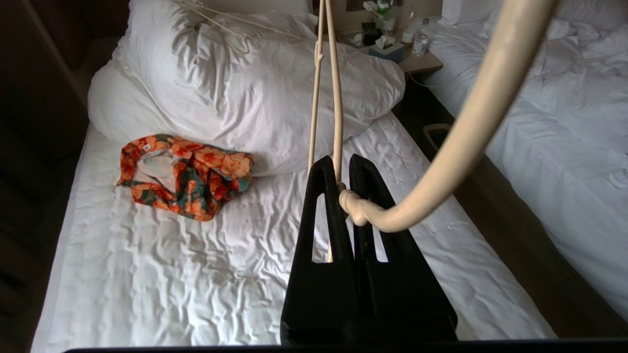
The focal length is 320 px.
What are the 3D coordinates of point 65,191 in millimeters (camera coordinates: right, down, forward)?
(-1411, 44, 1785)

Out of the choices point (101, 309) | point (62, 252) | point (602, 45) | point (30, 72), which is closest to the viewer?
point (101, 309)

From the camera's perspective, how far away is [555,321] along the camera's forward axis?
131.9 cm

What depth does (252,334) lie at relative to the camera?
0.739m

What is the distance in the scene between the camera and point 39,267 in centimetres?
154.6

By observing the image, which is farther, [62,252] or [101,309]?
[62,252]

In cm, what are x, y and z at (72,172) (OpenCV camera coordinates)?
(-142.5, -6.7, 185.8)

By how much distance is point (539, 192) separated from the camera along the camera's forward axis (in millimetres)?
1227

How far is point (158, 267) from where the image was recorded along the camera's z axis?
2.792ft

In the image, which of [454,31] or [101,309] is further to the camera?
[454,31]

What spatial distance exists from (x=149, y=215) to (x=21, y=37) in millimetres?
1175

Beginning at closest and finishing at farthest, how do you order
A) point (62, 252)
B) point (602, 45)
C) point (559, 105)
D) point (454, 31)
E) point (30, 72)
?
1. point (62, 252)
2. point (559, 105)
3. point (602, 45)
4. point (30, 72)
5. point (454, 31)

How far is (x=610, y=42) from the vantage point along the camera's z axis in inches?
52.05

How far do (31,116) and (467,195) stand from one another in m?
2.367

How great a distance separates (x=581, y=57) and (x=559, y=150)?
1.746 ft

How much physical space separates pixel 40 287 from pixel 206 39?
1.508m

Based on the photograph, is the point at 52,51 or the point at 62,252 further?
the point at 52,51

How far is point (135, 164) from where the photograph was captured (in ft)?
3.404

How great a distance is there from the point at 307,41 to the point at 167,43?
454mm

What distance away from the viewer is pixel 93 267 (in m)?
0.849

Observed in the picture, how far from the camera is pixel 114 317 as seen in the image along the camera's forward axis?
2.511 feet

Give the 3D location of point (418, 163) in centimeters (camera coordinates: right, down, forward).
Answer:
(36.1, -7.1, 109.4)

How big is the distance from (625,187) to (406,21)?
1367 mm
